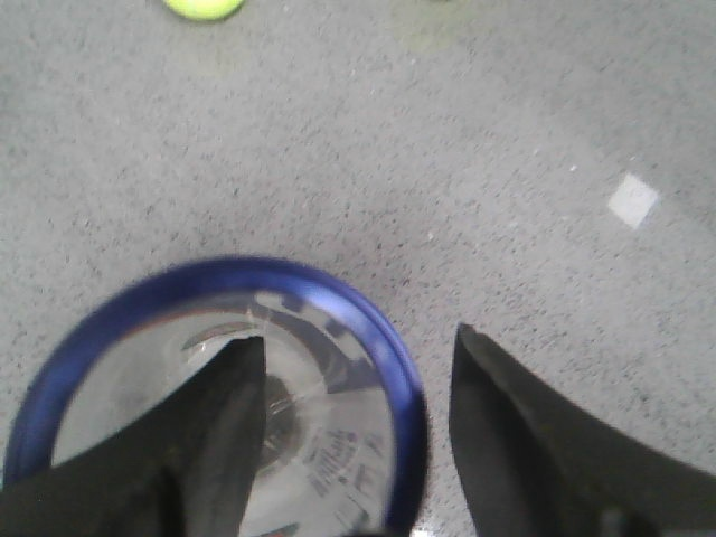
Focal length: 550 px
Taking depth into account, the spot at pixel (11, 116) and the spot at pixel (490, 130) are 31.5 centimetres apart.
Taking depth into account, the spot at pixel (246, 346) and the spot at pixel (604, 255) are 32.3 centimetres apart.
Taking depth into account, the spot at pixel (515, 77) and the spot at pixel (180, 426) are 39.6 centimetres apart.
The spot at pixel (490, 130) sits 39.6 centimetres from the camera.
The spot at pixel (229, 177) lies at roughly 35.3 centimetres from the camera.
